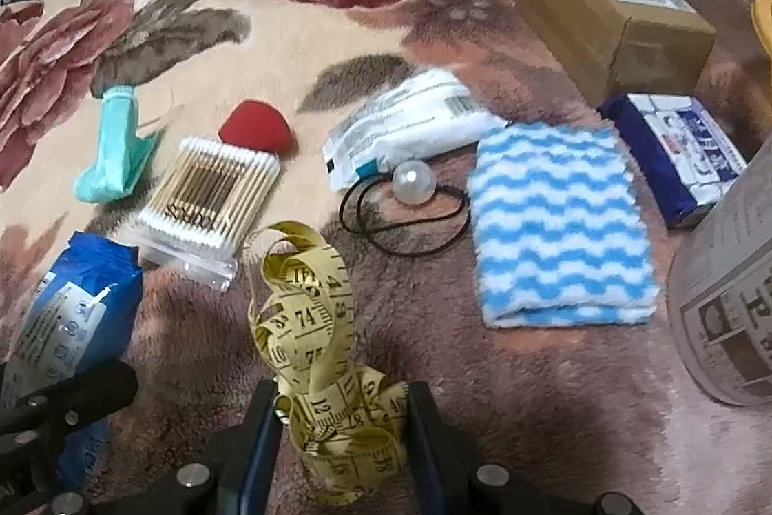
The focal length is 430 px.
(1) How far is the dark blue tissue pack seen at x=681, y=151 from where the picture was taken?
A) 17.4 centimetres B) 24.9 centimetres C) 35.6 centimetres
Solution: A)
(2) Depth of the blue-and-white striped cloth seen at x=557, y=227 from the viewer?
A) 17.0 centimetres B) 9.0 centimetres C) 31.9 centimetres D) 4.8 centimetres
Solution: A)
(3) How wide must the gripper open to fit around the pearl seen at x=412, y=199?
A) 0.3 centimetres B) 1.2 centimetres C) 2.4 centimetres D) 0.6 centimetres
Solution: C)
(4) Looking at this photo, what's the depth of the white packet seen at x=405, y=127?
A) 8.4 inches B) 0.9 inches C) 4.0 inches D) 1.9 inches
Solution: A)
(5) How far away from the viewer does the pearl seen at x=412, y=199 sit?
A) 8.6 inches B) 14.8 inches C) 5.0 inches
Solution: A)
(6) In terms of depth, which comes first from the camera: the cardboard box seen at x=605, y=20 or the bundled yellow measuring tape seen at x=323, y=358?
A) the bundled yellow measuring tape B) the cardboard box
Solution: A)
